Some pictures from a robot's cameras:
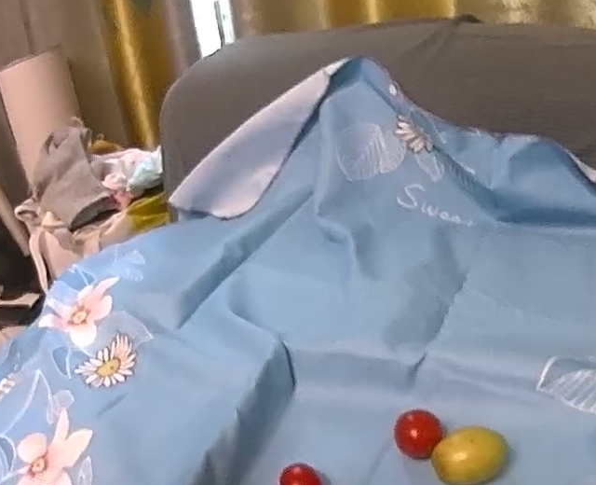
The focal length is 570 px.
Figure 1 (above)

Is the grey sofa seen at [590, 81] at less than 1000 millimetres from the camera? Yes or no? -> Yes
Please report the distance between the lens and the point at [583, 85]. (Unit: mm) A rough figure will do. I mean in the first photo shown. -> ~562 millimetres
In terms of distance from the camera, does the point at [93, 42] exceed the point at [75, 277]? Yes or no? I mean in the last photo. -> Yes
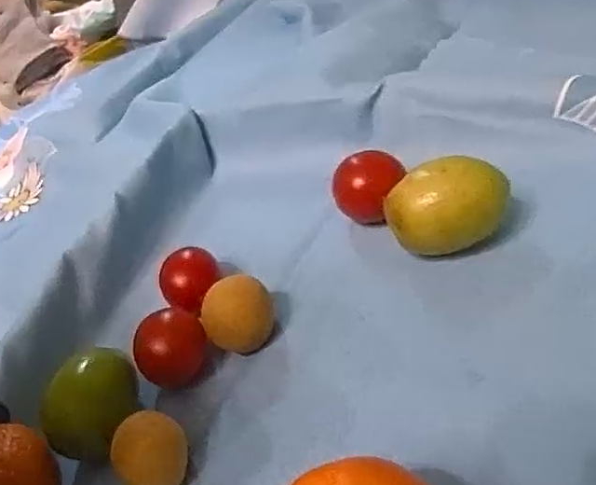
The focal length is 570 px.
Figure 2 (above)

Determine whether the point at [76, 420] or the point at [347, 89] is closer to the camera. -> The point at [76, 420]
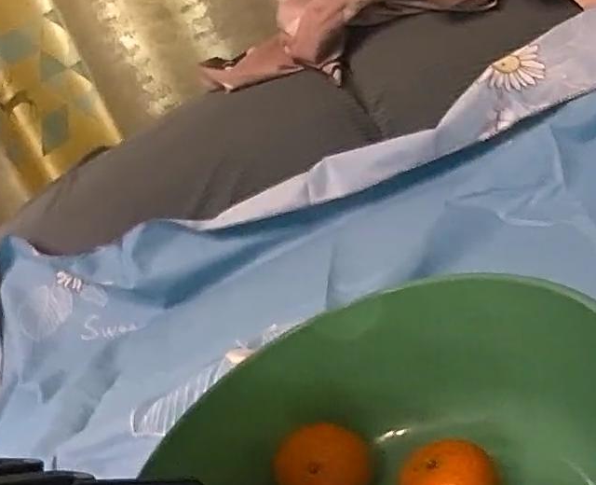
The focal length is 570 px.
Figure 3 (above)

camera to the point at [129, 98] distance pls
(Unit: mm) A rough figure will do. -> ~1099 millimetres
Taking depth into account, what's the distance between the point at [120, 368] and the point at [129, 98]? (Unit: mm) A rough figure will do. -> ~701 millimetres
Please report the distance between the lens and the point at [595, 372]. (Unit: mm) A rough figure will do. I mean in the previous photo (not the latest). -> ~148 millimetres
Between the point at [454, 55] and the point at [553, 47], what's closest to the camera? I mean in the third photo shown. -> The point at [553, 47]
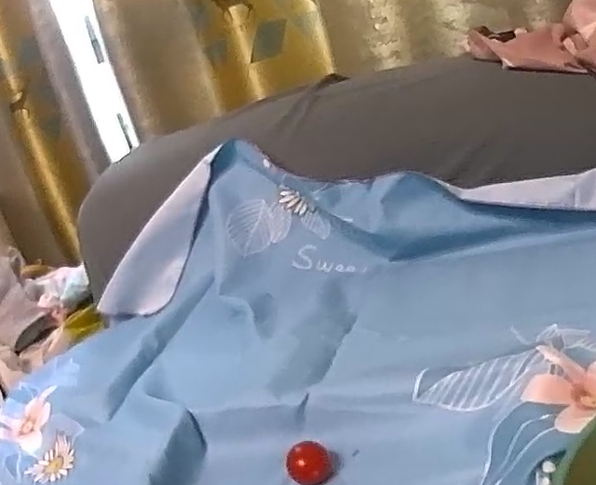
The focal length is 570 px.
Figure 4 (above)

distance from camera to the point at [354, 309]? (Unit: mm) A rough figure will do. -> ~560 millimetres
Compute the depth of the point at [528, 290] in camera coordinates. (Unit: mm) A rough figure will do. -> ~494 millimetres
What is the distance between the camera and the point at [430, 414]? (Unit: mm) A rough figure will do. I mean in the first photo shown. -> ~338 millimetres
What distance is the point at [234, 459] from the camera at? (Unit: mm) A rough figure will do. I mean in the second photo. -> ~169 millimetres
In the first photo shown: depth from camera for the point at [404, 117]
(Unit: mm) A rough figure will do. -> ~631 millimetres
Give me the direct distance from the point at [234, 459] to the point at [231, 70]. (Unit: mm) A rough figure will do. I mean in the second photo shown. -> ~317 millimetres
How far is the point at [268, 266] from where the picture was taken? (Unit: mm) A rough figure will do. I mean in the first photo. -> ~575 millimetres
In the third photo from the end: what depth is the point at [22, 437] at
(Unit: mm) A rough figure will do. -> ~176 millimetres
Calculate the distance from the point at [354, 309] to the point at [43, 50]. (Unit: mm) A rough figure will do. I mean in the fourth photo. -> ~946 millimetres
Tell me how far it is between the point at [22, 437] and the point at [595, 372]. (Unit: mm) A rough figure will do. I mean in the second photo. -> ~189 millimetres
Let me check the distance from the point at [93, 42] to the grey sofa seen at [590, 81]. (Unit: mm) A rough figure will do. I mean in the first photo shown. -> ~1098 millimetres
